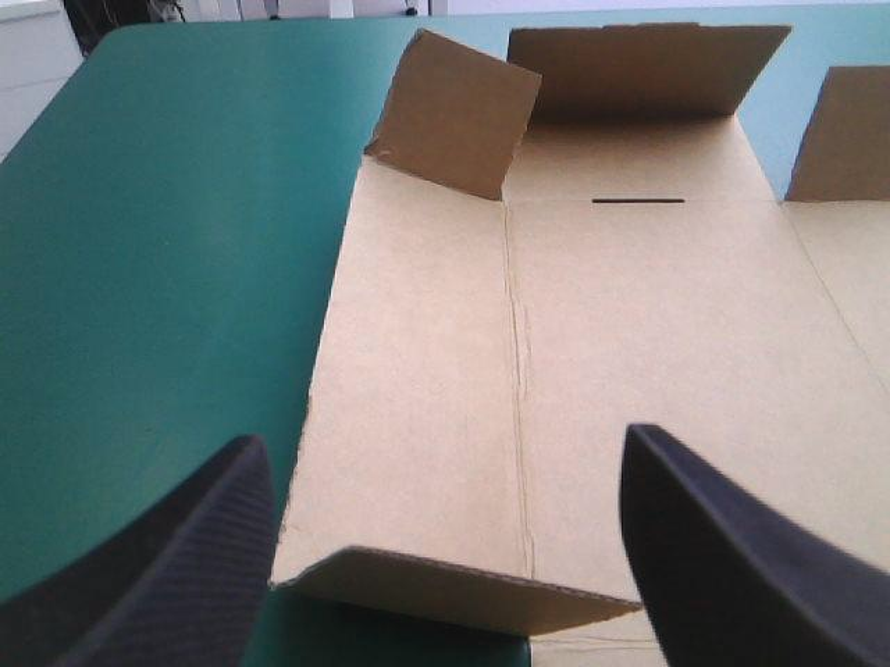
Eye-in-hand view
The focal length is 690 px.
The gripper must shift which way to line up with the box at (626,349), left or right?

Confirmed: right.

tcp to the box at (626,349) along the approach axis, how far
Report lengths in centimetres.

That'd be 22.1 centimeters.

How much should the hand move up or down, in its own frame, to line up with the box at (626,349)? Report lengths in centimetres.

Go 7.8 centimeters down.

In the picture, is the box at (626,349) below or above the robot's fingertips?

The box at (626,349) appears above the robot's fingertips in the picture.

